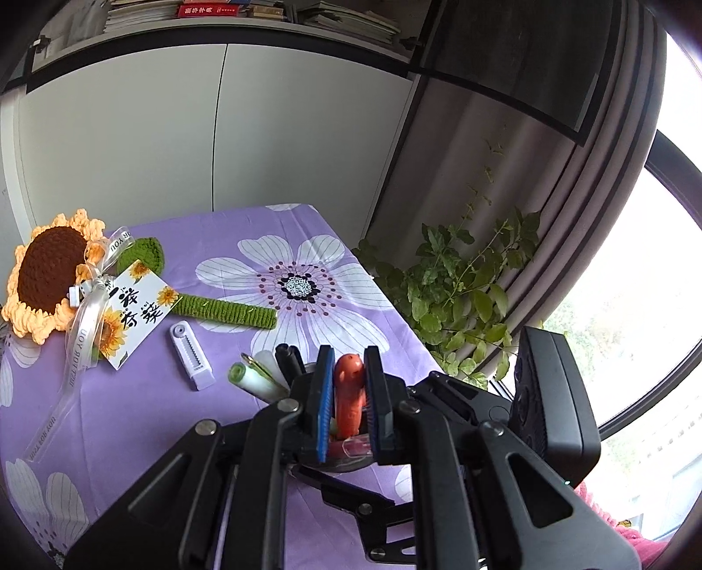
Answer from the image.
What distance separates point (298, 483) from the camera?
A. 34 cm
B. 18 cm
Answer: B
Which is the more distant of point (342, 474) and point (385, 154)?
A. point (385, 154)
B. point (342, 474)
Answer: A
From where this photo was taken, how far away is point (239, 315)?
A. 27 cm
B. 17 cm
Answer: A
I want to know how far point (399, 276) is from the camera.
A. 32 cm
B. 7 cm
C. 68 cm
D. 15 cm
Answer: C
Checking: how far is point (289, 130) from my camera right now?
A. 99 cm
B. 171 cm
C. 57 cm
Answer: C
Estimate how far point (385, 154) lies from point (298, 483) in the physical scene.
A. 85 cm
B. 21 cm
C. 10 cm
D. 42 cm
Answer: A
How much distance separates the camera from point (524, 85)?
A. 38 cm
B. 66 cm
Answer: A
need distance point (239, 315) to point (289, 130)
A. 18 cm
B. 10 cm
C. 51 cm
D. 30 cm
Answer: C
